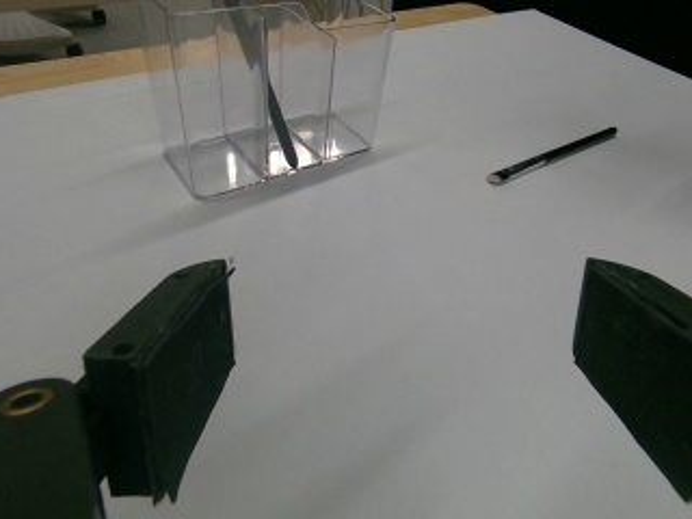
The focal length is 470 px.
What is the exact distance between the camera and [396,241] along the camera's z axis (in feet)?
0.859

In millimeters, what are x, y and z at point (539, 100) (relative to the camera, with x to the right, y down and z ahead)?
(172, -141, 412)

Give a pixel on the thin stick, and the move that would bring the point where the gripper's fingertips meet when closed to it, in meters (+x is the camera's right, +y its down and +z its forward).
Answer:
(275, 120), offset (-0.050, -0.084, 0.145)

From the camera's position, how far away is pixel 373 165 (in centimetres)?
31.2

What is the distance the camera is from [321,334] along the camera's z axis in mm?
212

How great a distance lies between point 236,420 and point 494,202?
0.669ft

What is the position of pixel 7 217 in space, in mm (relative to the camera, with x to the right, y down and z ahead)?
(-174, -22, 243)

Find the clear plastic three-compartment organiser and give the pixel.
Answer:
(269, 91)

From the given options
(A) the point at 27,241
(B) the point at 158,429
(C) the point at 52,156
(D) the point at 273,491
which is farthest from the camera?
(C) the point at 52,156

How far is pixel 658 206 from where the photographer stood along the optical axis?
313 mm

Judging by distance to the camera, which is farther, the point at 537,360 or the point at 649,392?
the point at 537,360

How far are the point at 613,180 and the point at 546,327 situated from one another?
0.165 metres

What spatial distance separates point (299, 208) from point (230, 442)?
13.9 centimetres

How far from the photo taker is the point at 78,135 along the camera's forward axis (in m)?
0.302

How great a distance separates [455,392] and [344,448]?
0.054 meters

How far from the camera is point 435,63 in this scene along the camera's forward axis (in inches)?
17.44

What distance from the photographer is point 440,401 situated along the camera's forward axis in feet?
0.637

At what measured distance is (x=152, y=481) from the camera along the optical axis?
0.067 metres

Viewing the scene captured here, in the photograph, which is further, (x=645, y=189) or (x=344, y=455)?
(x=645, y=189)
